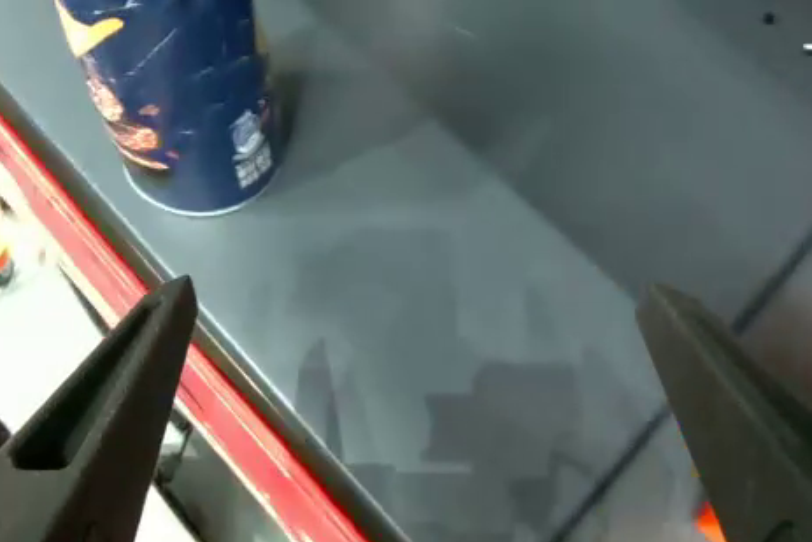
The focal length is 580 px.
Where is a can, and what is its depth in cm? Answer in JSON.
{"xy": [172, 88], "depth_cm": 17.4}
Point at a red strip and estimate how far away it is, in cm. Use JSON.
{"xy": [85, 228], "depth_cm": 23.2}
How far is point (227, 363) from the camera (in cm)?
22.1
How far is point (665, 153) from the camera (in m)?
0.279
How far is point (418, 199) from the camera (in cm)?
25.4
